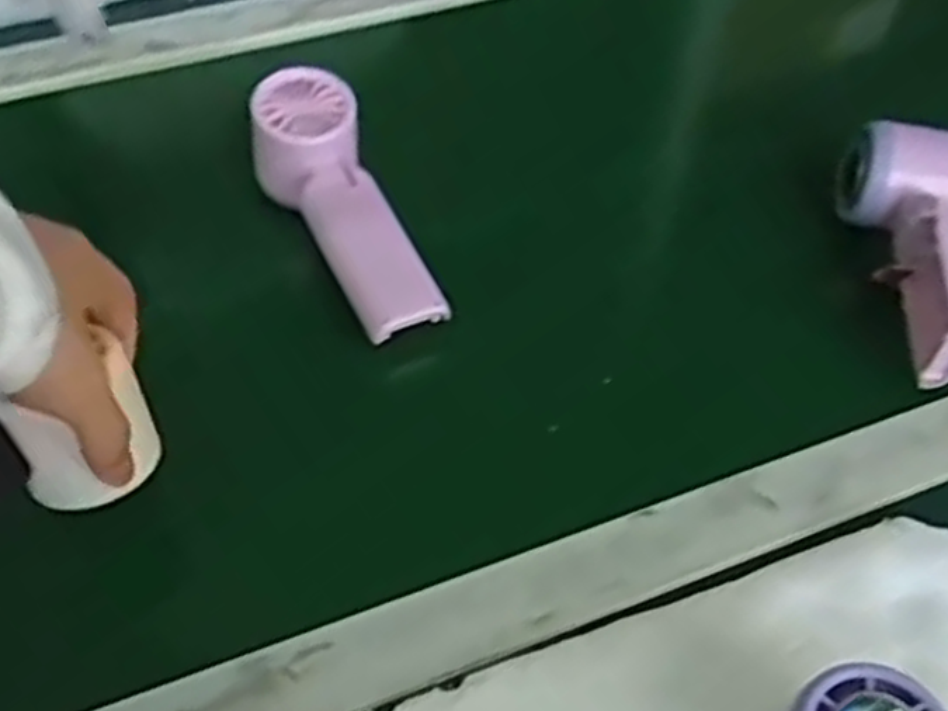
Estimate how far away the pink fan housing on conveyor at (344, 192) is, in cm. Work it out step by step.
Edge pixels: (275, 71), (395, 335)
Physical size ~ 15.4 cm
Size in pixels = sqrt((395 - 275)**2 + (335 - 71)**2) = 290 px
Focal length ~ 1040 px
Distance from the camera = focal length * physical size / size in pixels = 1040 * 15.4 / 290 = 55.2 cm
